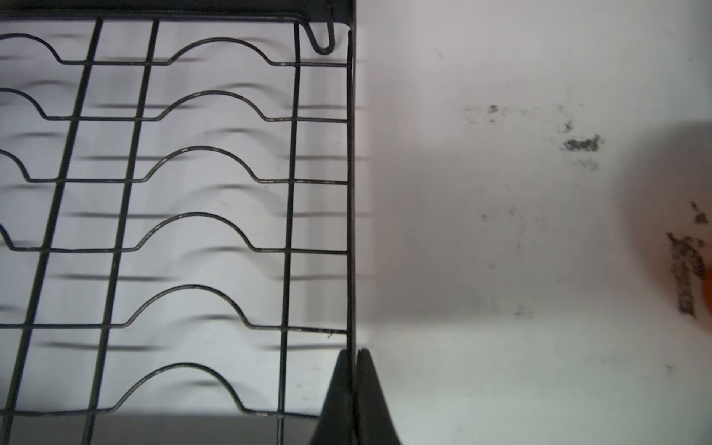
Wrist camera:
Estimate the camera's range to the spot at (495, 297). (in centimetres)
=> 15.0
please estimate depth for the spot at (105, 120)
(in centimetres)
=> 15.9
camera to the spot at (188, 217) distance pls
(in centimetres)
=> 15.3
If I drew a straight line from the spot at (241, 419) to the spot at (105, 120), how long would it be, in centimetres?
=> 18.9
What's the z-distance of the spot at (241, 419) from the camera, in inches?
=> 5.4
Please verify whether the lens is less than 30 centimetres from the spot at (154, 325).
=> yes
